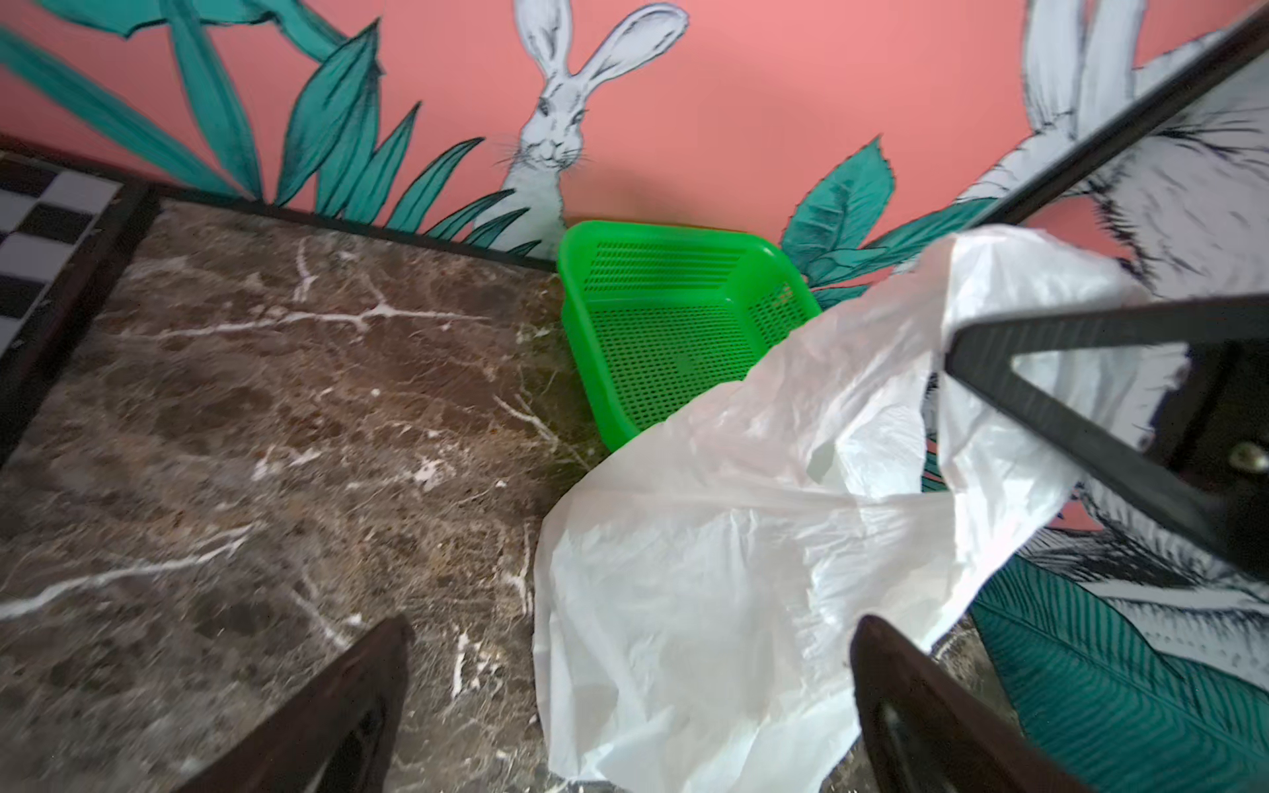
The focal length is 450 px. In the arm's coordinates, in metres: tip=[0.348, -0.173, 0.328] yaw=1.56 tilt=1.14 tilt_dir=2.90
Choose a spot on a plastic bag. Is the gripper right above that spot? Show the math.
Plastic bag: at (755, 524)
Going straight down, the gripper lands at: (433, 694)
Gap right in the image ≈ 0.093 m
Gap up in the image ≈ 0.053 m
Image right, in the arm's axes = (cos(yaw), sin(yaw)) = (cos(1.56), sin(1.56)) = (0.011, 1.000)
Image up, in the arm's axes = (-sin(yaw), cos(yaw)) = (-1.000, 0.011)
Move = gap right * image right + gap up * image up = 0.093 * (0.011, 1.000) + 0.053 * (-1.000, 0.011) = (-0.052, 0.094) m
Target = tip + move = (0.348, -0.173) + (-0.052, 0.094) = (0.296, -0.079) m
Distance to move = sqrt((-0.052)^2 + 0.094^2) = 0.107 m
Lined up (within 0.02 m)? 0.107 >= 0.02, so no
